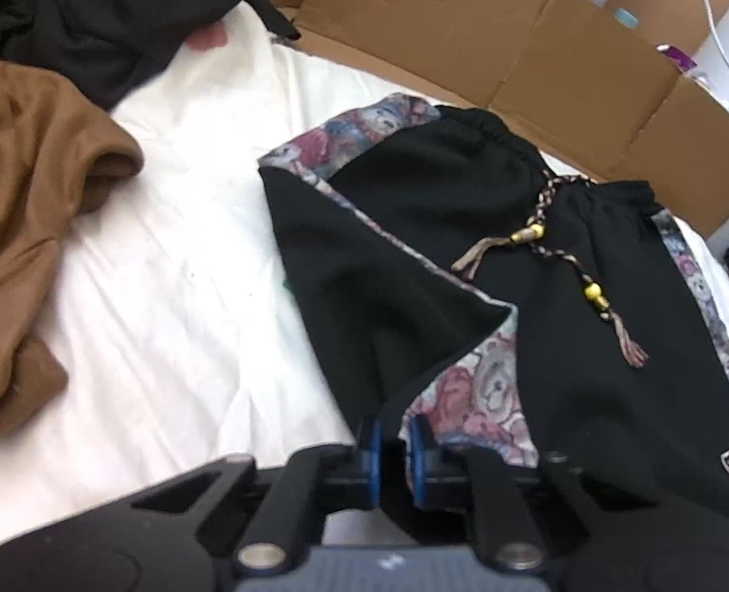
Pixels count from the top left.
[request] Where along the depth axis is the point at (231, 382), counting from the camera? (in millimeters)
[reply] It's roughly 169 mm from the lens.
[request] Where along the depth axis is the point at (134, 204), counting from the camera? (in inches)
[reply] The point at (134, 204) sits about 7.9 in away.
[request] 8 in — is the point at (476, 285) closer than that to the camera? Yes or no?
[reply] no
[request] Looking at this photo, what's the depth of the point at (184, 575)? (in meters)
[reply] I'd estimate 0.049 m.
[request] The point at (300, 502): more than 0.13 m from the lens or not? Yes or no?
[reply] no
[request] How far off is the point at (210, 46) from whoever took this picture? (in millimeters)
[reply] Somewhere near 278 mm.
